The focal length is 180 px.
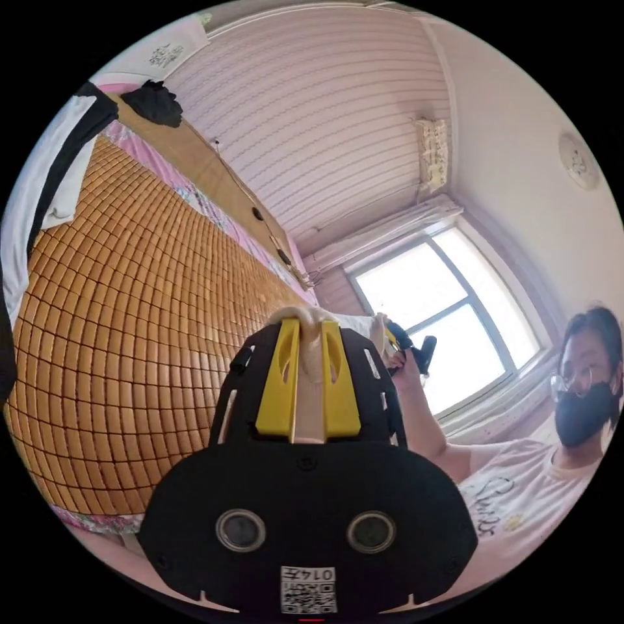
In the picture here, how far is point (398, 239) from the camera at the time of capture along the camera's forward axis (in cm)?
209.1

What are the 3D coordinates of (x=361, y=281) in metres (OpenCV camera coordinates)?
(0.625, -0.490, 2.351)

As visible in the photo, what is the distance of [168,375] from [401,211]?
278.8cm

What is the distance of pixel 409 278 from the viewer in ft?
6.911

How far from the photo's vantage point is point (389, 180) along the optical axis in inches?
66.97

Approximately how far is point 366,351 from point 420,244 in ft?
8.929

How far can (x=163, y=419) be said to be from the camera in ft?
0.654

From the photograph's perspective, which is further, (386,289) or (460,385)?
(386,289)

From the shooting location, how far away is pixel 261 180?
4.503 ft

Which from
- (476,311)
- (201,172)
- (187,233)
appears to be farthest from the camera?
(476,311)

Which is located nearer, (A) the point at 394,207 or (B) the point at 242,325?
(B) the point at 242,325

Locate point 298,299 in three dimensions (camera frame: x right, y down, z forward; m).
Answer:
(-0.101, -0.122, 1.176)

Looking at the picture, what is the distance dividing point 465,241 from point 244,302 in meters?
2.851

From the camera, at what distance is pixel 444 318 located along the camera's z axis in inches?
71.38

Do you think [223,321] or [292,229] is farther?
[292,229]

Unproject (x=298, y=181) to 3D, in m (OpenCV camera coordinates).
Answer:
(-0.154, -1.332, 1.500)

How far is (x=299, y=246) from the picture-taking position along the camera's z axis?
7.243 feet

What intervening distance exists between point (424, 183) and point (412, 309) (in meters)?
1.605

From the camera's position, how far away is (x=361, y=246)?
2.098 meters

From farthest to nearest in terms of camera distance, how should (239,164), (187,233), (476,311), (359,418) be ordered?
(476,311)
(239,164)
(187,233)
(359,418)

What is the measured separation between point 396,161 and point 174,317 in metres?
2.426

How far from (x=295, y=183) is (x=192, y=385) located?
189.5cm

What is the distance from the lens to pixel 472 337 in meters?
1.598
